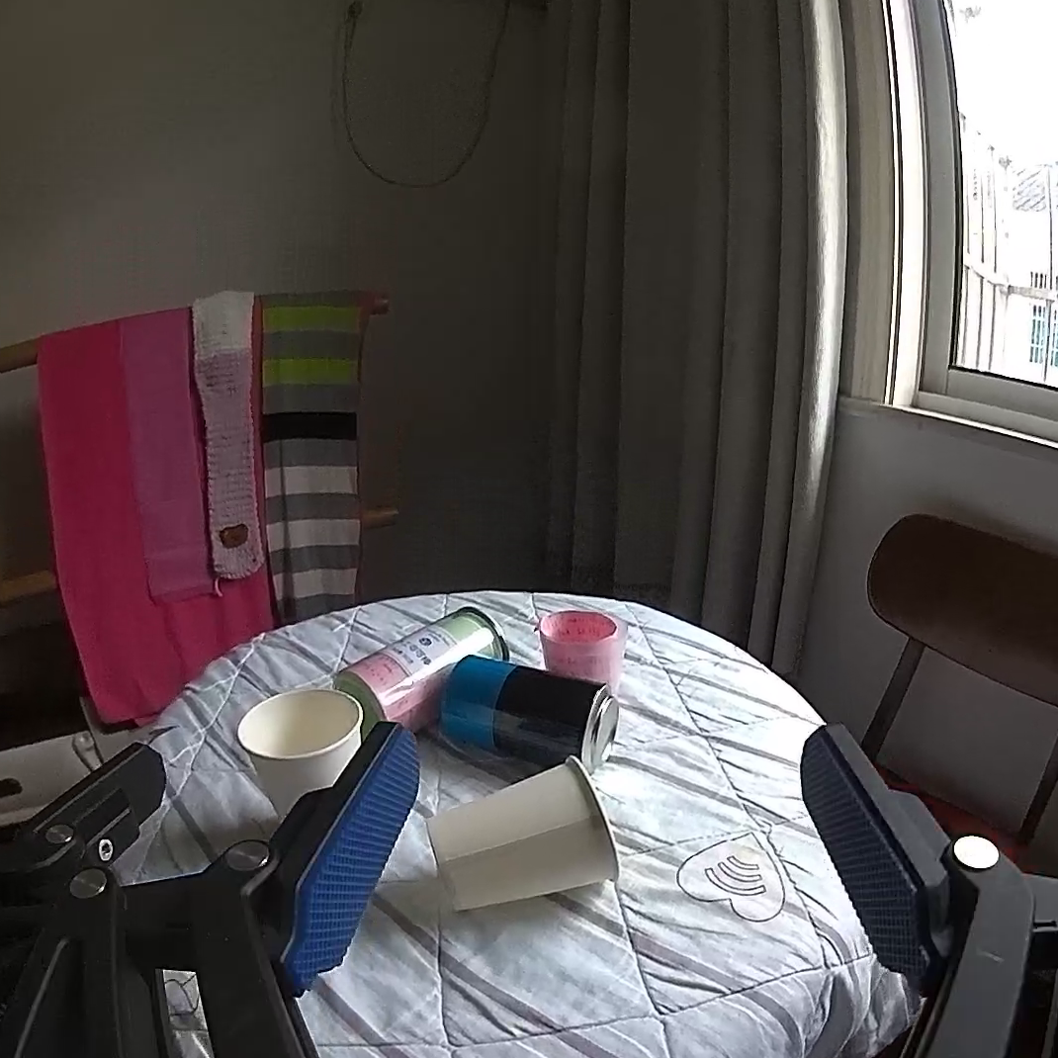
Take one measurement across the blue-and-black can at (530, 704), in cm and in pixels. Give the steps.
Real span ≈ 6.3 cm
Endpoints: (518, 757), (539, 670)
Apparent span = √((539 - 518)² + (757 - 670)²) = 89 px
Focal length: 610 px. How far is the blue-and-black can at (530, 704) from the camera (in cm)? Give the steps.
Distance from the camera = focal length · real span / apparent span = 610 · 6.3 / 89 = 43.2 cm
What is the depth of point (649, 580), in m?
1.32
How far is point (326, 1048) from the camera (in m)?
0.19
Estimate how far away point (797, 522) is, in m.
0.95
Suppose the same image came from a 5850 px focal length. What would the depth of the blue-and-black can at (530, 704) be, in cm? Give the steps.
Distance from the camera = focal length · real span / apparent span = 5850 · 6.3 / 89 = 414.1 cm
